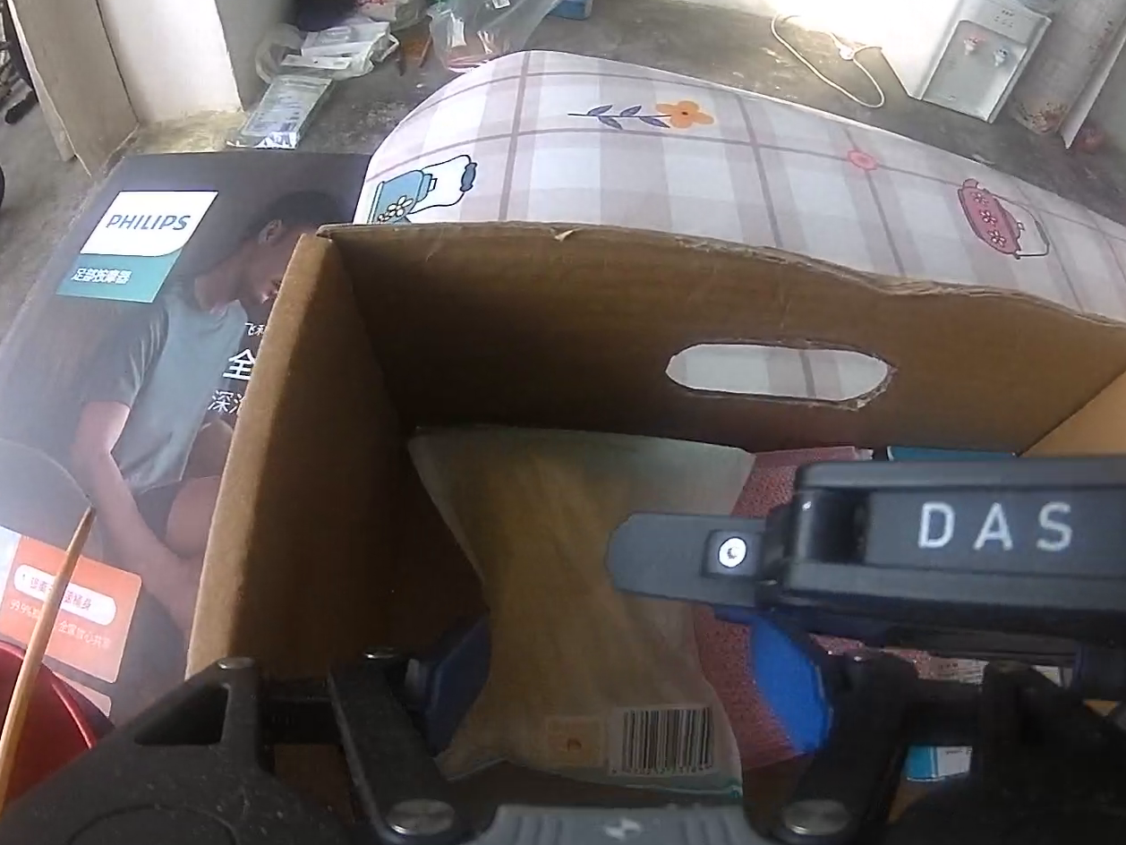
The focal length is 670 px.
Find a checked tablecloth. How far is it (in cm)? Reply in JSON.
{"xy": [703, 152], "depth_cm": 37.9}
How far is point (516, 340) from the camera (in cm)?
20.1
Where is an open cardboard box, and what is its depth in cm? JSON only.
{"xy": [524, 322], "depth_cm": 19.5}
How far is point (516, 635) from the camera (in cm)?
19.2
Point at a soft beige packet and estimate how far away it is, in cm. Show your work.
Location: (587, 572)
Edge pixels: (570, 778), (582, 433)
Apparent span = sqrt((582 - 570)^2 + (778 - 433)^2) = 345 px
Real span: about 11.0 cm
Depth = focal length * real span / apparent span = 670 * 11.0 / 345 = 21.4 cm
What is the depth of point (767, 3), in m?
1.409
